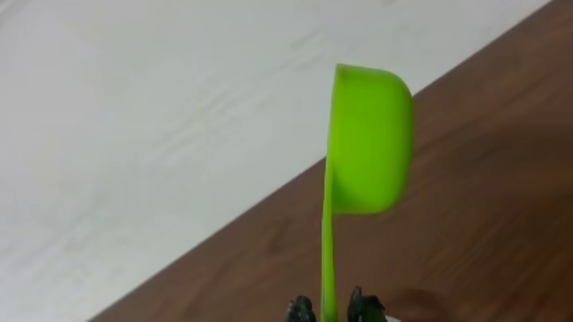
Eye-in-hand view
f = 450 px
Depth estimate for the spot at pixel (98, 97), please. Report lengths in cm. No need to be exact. 52
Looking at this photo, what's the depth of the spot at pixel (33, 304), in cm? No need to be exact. 65
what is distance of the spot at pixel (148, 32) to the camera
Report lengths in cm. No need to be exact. 50
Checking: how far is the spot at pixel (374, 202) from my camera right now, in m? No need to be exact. 0.12
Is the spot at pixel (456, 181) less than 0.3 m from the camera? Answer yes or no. No.
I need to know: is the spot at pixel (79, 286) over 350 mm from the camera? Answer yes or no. Yes.
